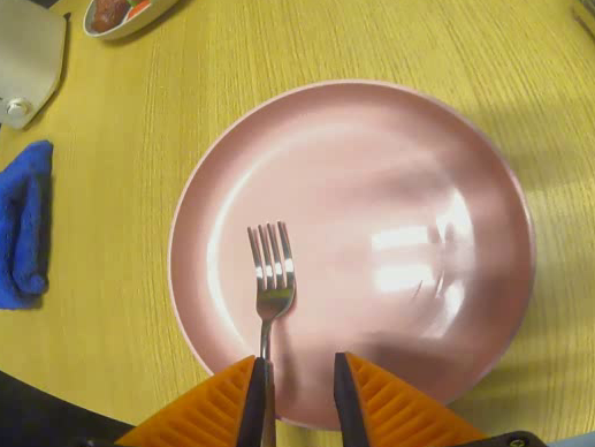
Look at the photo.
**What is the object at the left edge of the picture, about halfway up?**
It is a folded or bunched-up blue cloth.

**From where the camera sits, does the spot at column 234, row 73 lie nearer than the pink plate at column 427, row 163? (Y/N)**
N

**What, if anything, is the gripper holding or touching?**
The gripper seems to be touching the handle of a fork with its left finger, but it isn't clearly gripping it.

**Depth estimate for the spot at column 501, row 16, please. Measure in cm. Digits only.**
19.0

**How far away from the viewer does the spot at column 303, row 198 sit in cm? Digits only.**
22.2

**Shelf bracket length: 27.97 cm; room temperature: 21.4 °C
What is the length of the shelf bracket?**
27.97 cm

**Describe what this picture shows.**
A gripper with orange fingers reaches over a round pink plate with a metal fork on it, on a yellowish wood-grain table with a blue cloth to the left and part of a bowl at the top.

